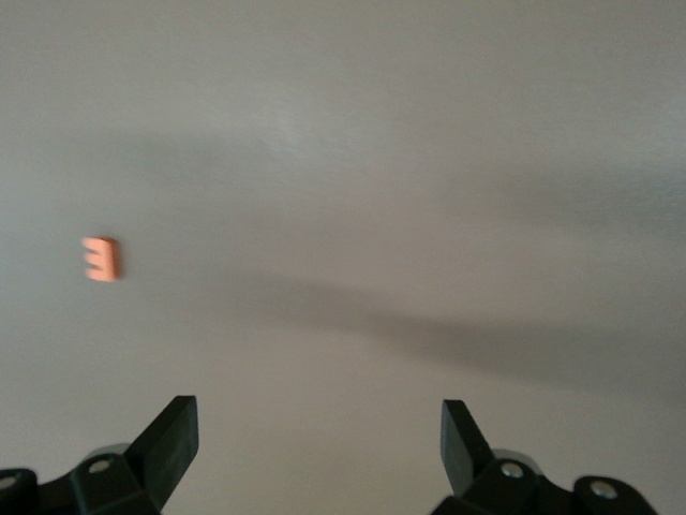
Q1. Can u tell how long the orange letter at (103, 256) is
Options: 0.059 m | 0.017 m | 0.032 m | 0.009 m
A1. 0.032 m

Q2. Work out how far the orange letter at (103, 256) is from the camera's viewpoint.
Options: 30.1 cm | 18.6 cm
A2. 30.1 cm

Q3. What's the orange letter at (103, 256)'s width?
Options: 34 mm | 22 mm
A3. 22 mm

